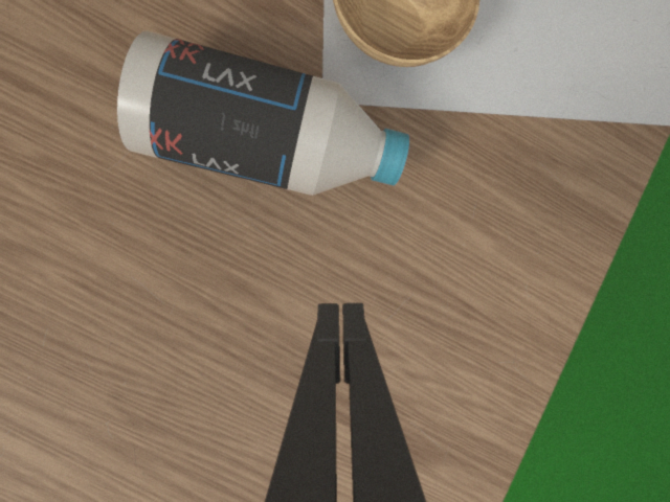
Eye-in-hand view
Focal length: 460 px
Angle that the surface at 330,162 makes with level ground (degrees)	49
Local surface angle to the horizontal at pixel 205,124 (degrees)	31
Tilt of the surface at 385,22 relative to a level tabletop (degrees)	0
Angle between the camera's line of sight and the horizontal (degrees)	82
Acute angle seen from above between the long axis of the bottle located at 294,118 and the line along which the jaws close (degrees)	14
